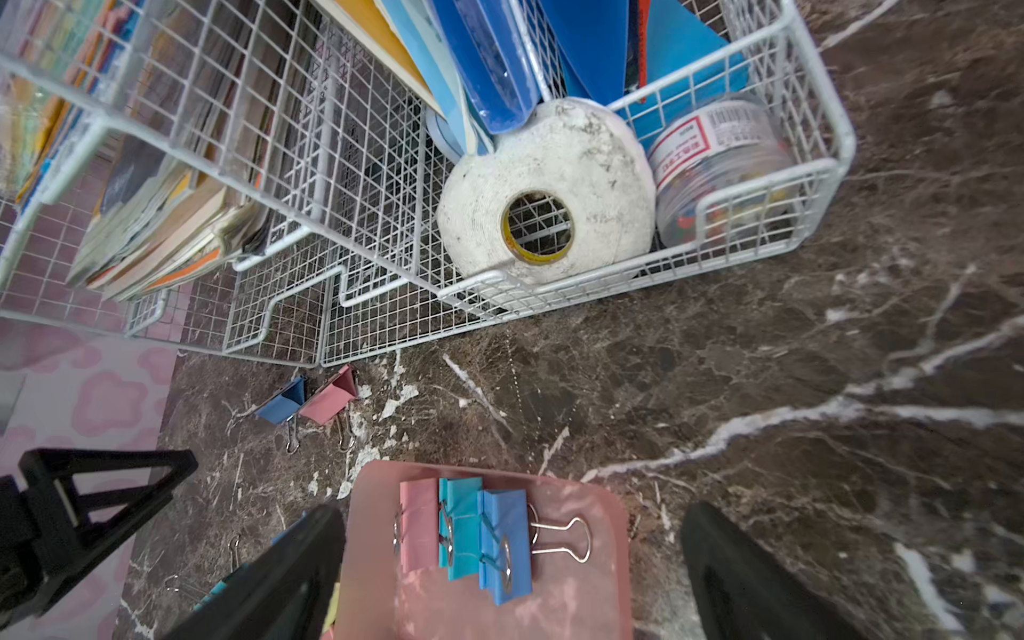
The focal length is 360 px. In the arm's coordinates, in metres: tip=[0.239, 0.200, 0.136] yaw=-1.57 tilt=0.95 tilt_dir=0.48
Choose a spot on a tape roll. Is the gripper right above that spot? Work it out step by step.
Tape roll: pixel (545, 188)
Spot straight below the gripper: (635, 493)
Gap right in the picture ≈ -0.010 m
Gap up in the picture ≈ 0.138 m
Picture right, in the arm's axes = (cos(yaw), sin(yaw)) = (cos(-1.57), sin(-1.57)) = (0.001, -1.000)
Picture up, in the arm's axes = (-sin(yaw), cos(yaw)) = (1.000, 0.001)
Move = gap right × picture right + gap up × picture up = -0.010 × (0.001, -1.000) + 0.138 × (1.000, 0.001) = (0.138, 0.010) m
Target = tip + move = (0.239, 0.200) + (0.138, 0.010) = (0.377, 0.210) m
Length of the move = √(0.138² + 0.010²) = 0.138 m
Lined up (within 0.02 m)? 0.138 ≥ 0.02, so no
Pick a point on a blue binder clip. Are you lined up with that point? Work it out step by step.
Blue binder clip: pixel (465, 526)
Spot straight below the gripper: (635, 493)
Gap right in the picture ≈ -0.096 m
Gap up in the picture ≈ -0.020 m
Picture right, in the arm's axes = (cos(yaw), sin(yaw)) = (cos(-1.57), sin(-1.57)) = (0.001, -1.000)
Picture up, in the arm's axes = (-sin(yaw), cos(yaw)) = (1.000, 0.001)
Move = gap right × picture right + gap up × picture up = -0.096 × (0.001, -1.000) + (-0.020) × (1.000, 0.001) = (-0.020, 0.096) m
Target = tip + move = (0.239, 0.200) + (-0.020, 0.096) = (0.219, 0.296) m
Length of the move = √((-0.020)² + 0.096²) = 0.098 m
Lined up (within 0.02 m)? 0.098 ≥ 0.02, so no
